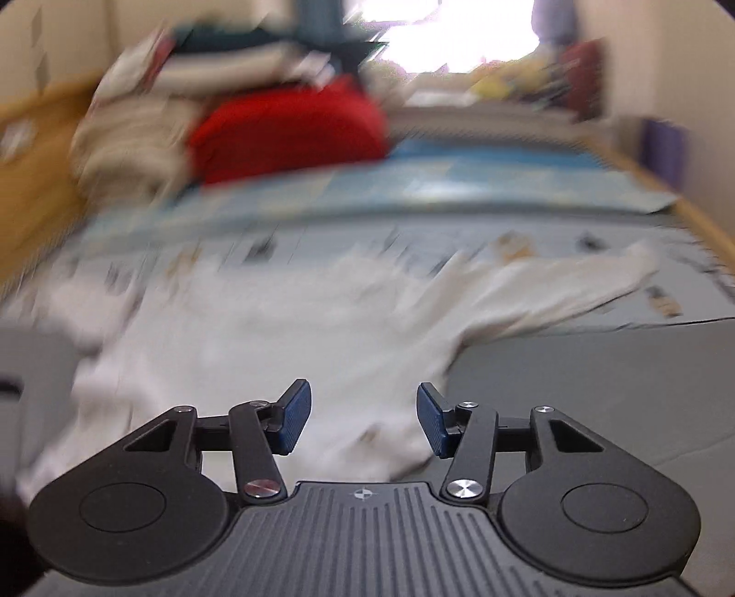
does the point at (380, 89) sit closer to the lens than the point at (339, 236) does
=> Nope.
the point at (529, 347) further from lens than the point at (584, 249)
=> Nope.
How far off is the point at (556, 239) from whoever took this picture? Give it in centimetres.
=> 56.0 cm from the camera.
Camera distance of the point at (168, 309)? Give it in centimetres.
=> The depth is 48.4 cm.
